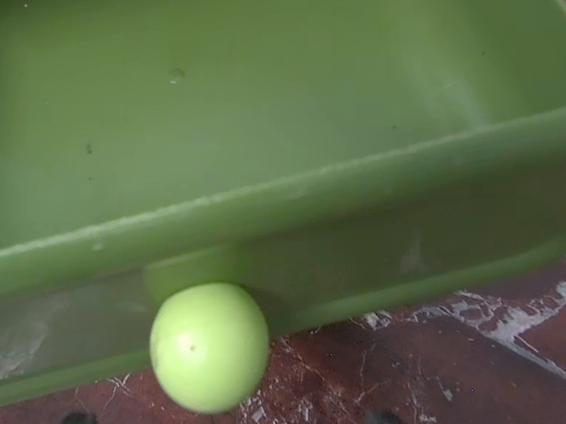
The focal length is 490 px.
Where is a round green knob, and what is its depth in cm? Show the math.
Location: (207, 326)
Edge pixels: (150, 348), (268, 348)
Size in pixels = 268 − 150 = 118 px
Real size ≈ 2.2 cm
Depth = focal length × real size / size in pixels = 490 × 2.2 / 118 = 9.1 cm
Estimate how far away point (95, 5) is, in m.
0.199
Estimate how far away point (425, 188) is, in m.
0.078
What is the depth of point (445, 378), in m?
0.244
